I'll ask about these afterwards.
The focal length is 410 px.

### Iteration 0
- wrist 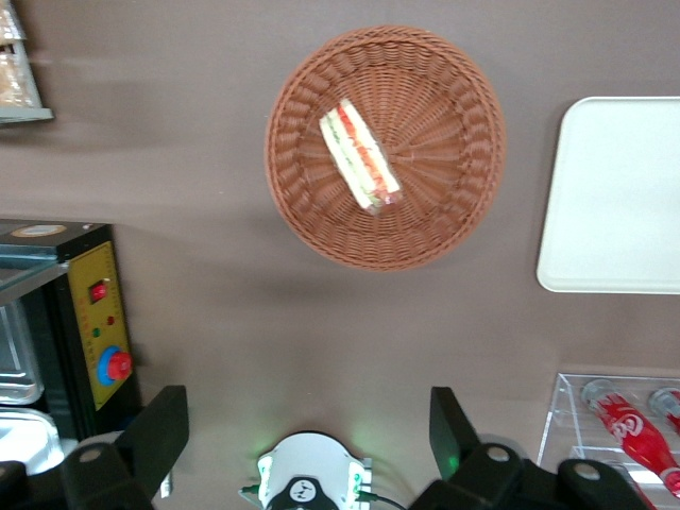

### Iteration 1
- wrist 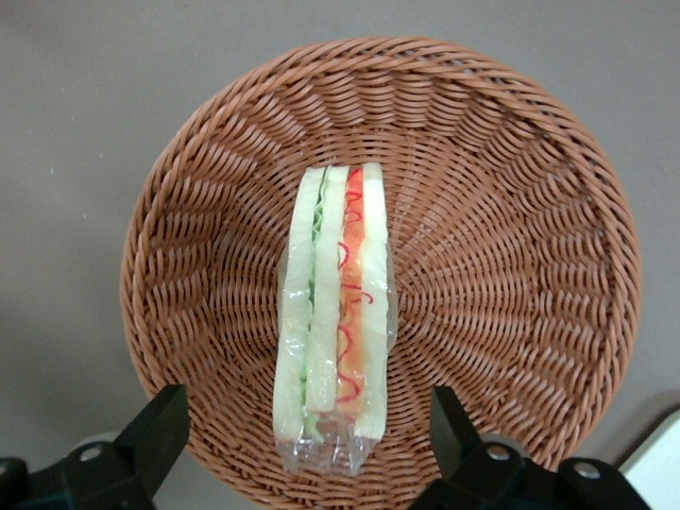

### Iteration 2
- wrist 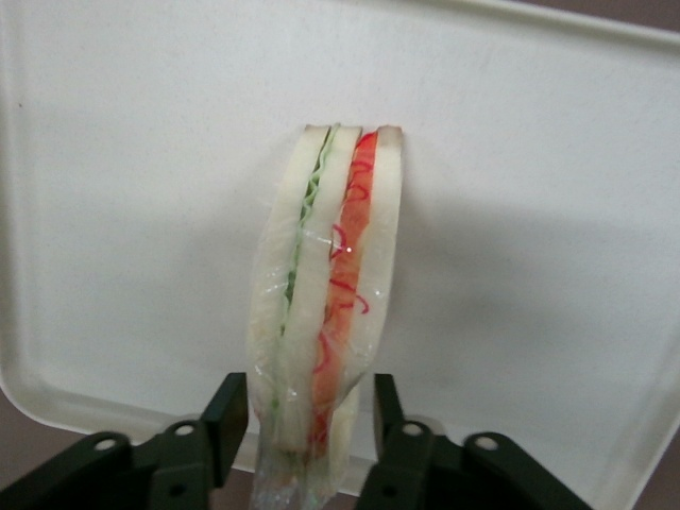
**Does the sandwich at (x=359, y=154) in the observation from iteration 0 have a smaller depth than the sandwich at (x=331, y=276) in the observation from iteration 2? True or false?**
false

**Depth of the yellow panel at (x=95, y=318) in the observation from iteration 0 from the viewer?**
about 56.9 cm

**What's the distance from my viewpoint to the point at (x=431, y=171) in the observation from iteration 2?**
about 19.6 cm

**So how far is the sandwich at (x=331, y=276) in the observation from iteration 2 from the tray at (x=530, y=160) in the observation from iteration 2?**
about 11.5 cm

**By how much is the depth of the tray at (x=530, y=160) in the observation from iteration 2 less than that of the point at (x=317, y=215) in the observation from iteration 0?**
37.4 cm

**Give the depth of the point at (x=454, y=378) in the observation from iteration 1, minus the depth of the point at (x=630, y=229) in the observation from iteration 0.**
-28.6 cm

